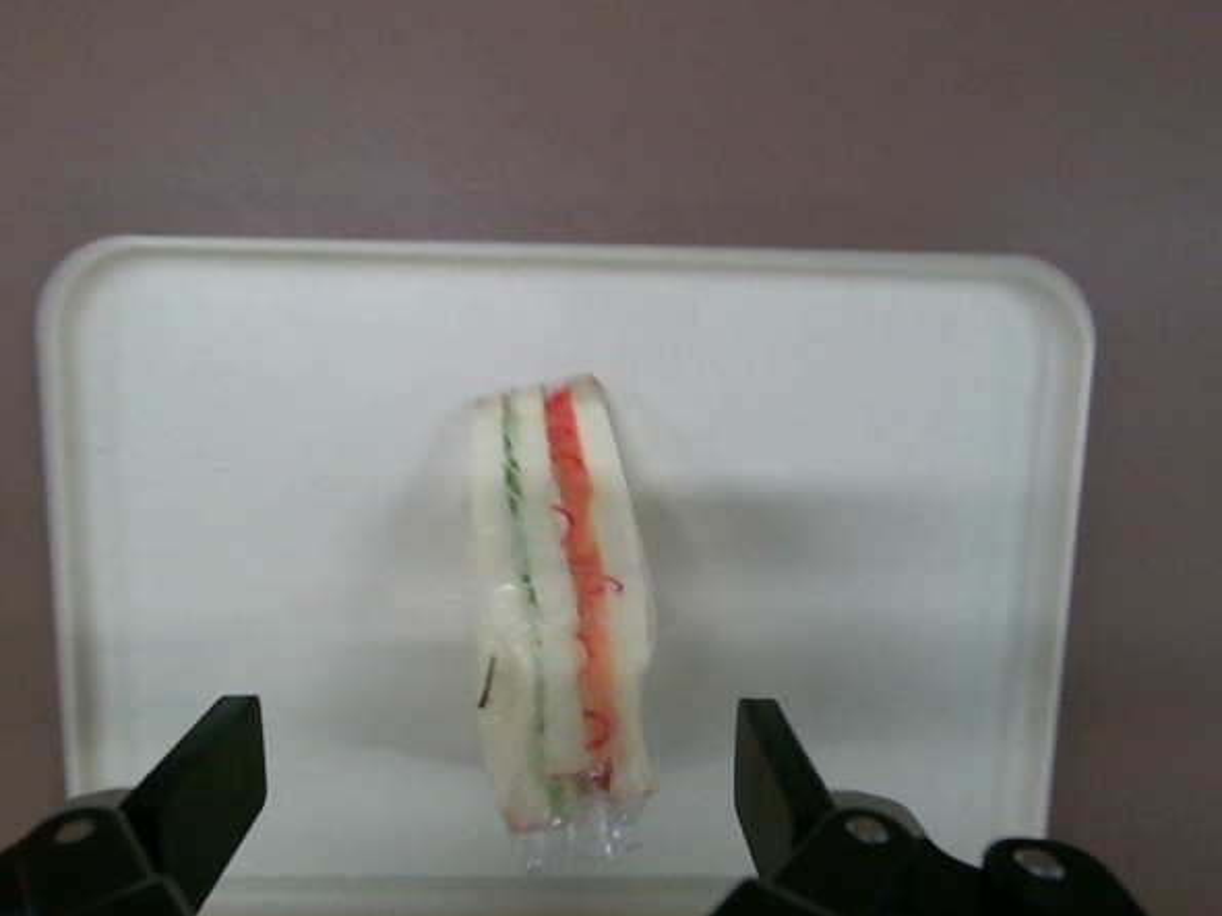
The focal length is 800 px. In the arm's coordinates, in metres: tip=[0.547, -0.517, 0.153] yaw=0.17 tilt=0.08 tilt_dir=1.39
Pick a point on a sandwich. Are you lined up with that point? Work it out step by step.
Sandwich: pixel (561, 608)
Going straight down, the gripper lands at: (516, 606)
Gap right in the image ≈ 0.013 m
Gap up in the image ≈ 0.000 m
Image right, in the arm's axes = (cos(yaw), sin(yaw)) = (cos(0.17), sin(0.17)) = (0.986, 0.169)
Image up, in the arm's axes = (-sin(yaw), cos(yaw)) = (-0.169, 0.986)
Move = gap right × image right + gap up × image up = 0.013 × (0.986, 0.169) + 0.000 × (-0.169, 0.986) = (0.013, 0.002) m
New position = tip + move = (0.547, -0.517) + (0.013, 0.002) = (0.560, -0.515) m
Length of the move = √(0.013² + 0.002²) = 0.013 m
Lined up (within 0.02 m)? 0.013 < 0.02, so yes
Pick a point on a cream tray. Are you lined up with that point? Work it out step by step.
Cream tray: pixel (211, 464)
Going straight down, the gripper lands at: (516, 606)
Gap right in the image ≈ -0.114 m
Gap up in the image ≈ 0.038 m
Image right, in the arm's axes = (cos(yaw), sin(yaw)) = (cos(0.17), sin(0.17)) = (0.986, 0.169)
Image up, in the arm's axes = (-sin(yaw), cos(yaw)) = (-0.169, 0.986)
Move = gap right × image right + gap up × image up = -0.114 × (0.986, 0.169) + 0.038 × (-0.169, 0.986) = (-0.119, 0.018) m
New position = tip + move = (0.547, -0.517) + (-0.119, 0.018) = (0.428, -0.499) m
Length of the move = √((-0.119)² + 0.018²) = 0.120 m
Lined up (within 0.02 m)? 0.120 ≥ 0.02, so no
